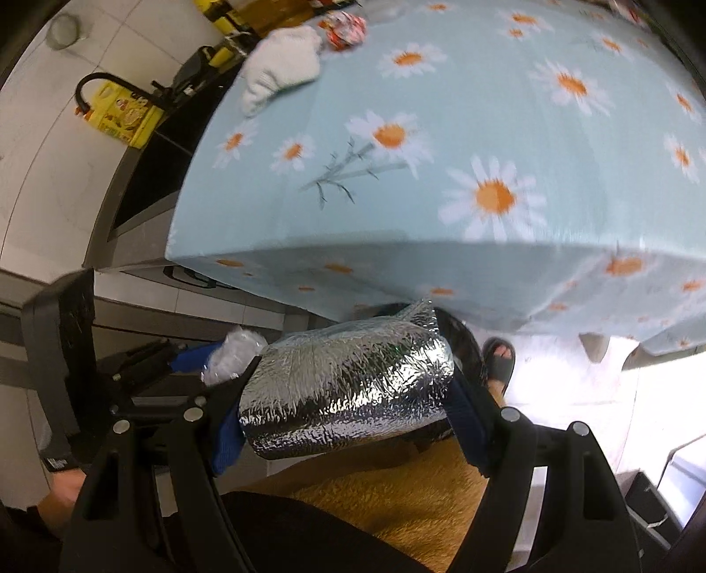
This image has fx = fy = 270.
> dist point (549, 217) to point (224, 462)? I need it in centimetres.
16.3 cm.
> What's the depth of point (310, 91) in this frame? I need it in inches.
7.7 in.
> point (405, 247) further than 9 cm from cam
Yes.
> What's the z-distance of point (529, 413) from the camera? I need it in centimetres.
72.7 cm.
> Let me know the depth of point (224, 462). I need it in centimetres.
6.4 cm.
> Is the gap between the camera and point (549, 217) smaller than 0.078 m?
No.
